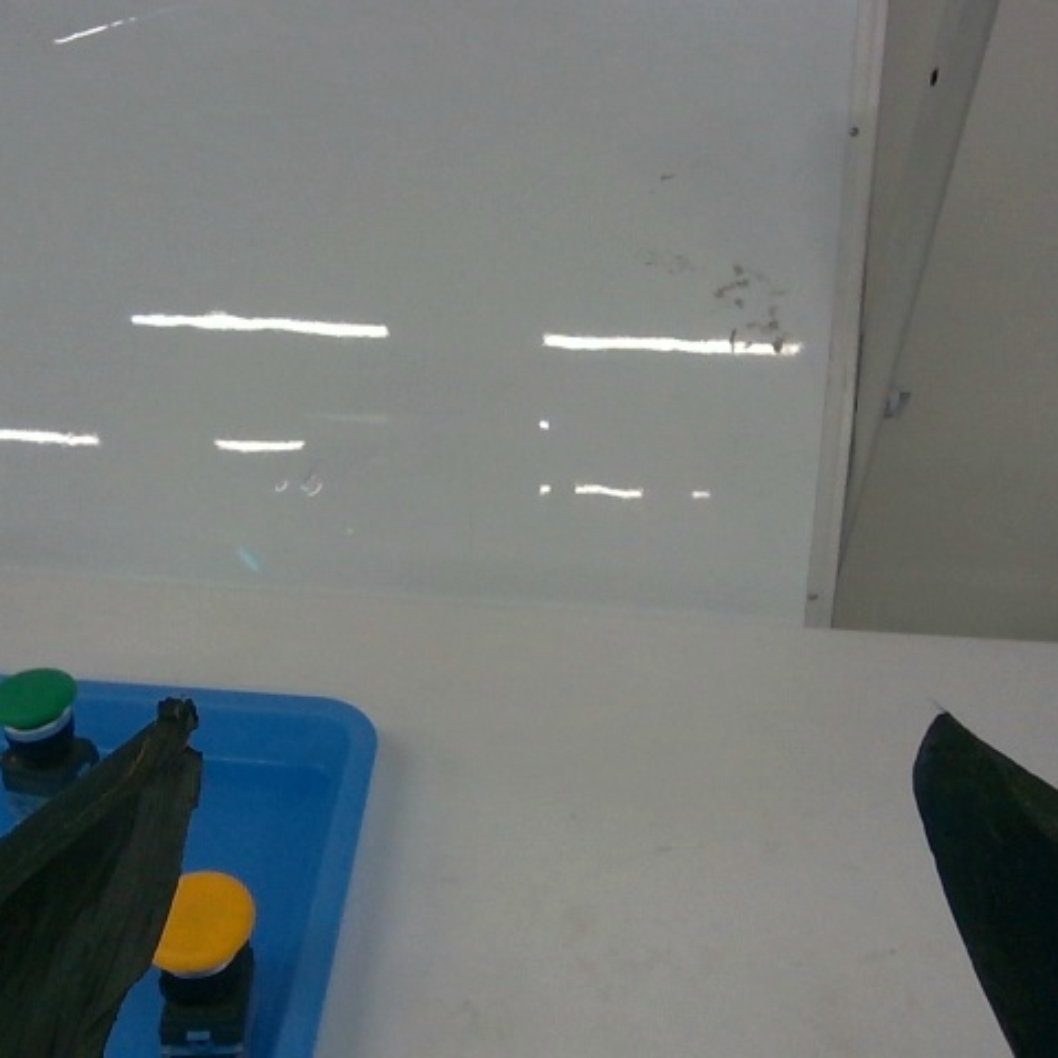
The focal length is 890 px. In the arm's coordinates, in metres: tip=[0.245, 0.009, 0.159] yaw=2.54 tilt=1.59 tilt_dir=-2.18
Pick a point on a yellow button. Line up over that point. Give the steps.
Yellow button: at (208, 926)
Where the gripper would land: below the picture
Gap right in the picture ≈ -0.095 m
Gap up in the picture ≈ 0.121 m
Picture right, in the arm's axes = (cos(yaw), sin(yaw)) = (cos(2.54), sin(2.54)) = (-0.824, 0.566)
Picture up, in the arm's axes = (-sin(yaw), cos(yaw)) = (-0.566, -0.824)
Move = gap right · picture right + gap up · picture up = -0.095 · (-0.824, 0.566) + 0.121 · (-0.566, -0.824) = (0.010, -0.153) m
Goal = tip + move = (0.245, 0.009) + (0.010, -0.153) = (0.255, -0.144) m
Distance to move = √(0.010² + (-0.153)²) = 0.153 m
Lined up before moving (within 0.02 m)? 0.153 ≥ 0.02, so no
